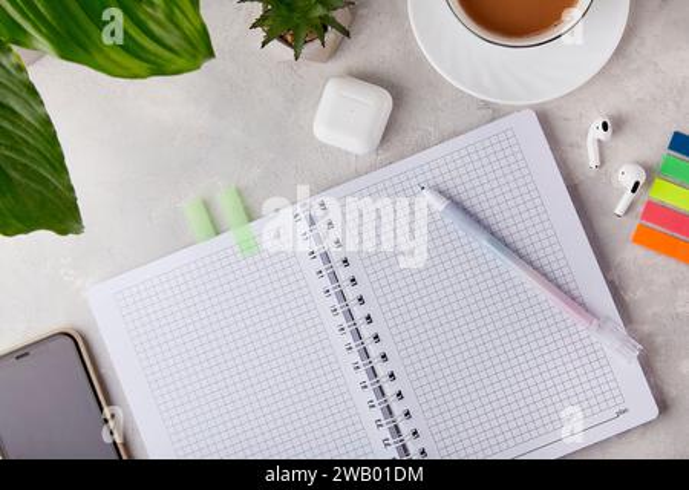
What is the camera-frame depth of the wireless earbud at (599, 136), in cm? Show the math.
Edge pixels: (608, 118), (589, 167)
True size parallel to the image plane ≈ 4.8 cm
Size in pixels = √((608 − 589)² + (167 − 118)²) = 53 px
Focal length ≈ 850 px
Depth = focal length × true size / size in pixels = 850 × 4.8 / 53 = 77.0 cm
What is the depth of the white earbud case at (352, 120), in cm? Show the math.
Edge pixels: (364, 80), (340, 149)
True size parallel to the image plane ≈ 6.7 cm
Size in pixels = √((364 − 340)² + (149 − 80)²) = 73 px
Depth = focal length × true size / size in pixels = 850 × 6.7 / 73 = 78.0 cm
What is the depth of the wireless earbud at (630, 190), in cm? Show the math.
Edge pixels: (627, 163), (623, 216)
True size parallel to the image plane ≈ 4.9 cm
Size in pixels = √((627 − 623)² + (216 − 163)²) = 53 px
Depth = focal length × true size / size in pixels = 850 × 4.9 / 53 = 78.6 cm
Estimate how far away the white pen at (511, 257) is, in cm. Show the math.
Edge pixels: (420, 190), (638, 355)
True size parallel to the image plane ≈ 25.2 cm
Size in pixels = √((638 − 420)² + (355 − 190)²) = 273 px
Depth = focal length × true size / size in pixels = 850 × 25.2 / 273 = 78.5 cm
